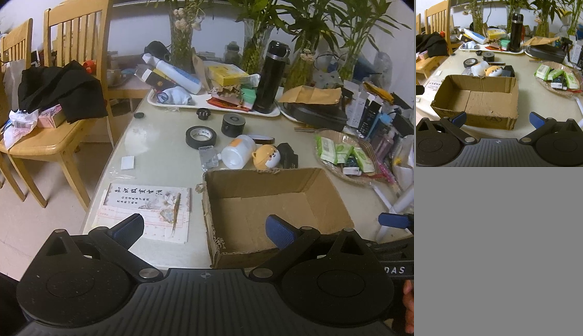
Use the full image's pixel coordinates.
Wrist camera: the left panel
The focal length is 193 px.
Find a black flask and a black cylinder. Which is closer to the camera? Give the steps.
Black flask: pixel (271, 77), depth ≈ 50.0 cm
Black cylinder: pixel (233, 124), depth ≈ 45.2 cm
Compare the depths: 45.2 < 50.0
Closer to the camera: black cylinder
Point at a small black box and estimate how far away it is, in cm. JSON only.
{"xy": [287, 155], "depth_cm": 39.8}
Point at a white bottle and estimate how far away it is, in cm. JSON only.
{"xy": [237, 152], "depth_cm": 36.3}
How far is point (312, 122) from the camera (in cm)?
52.7
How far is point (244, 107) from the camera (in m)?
0.567
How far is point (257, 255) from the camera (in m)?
0.212
